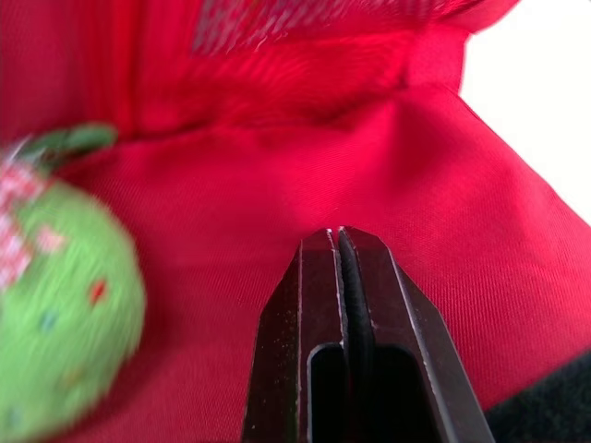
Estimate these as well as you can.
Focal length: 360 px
**Question:** Give me the range from the camera to the point at (397, 225).
**Answer:** From the viewpoint of this photo, the point at (397, 225) is 10.4 cm away.

**Question:** Depth estimate for the point at (423, 87), please.
**Answer:** Measured from the camera, the point at (423, 87) is 14.4 cm away.

**Question:** What is the depth value of the point at (483, 313)?
**Answer:** The point at (483, 313) sits 8.5 cm from the camera.

**Question:** For this image, determine the depth of the point at (411, 221).
**Answer:** The point at (411, 221) sits 10.4 cm from the camera.

**Question:** What distance separates the point at (446, 239) from the camera?
**Answer:** Looking through the camera, the point at (446, 239) is about 9.9 cm away.

**Question:** Roughly how much farther back than the point at (523, 185) is the point at (396, 82)?
**Answer:** The depth of the point at (396, 82) exceeds that of the point at (523, 185) by 3.6 cm.

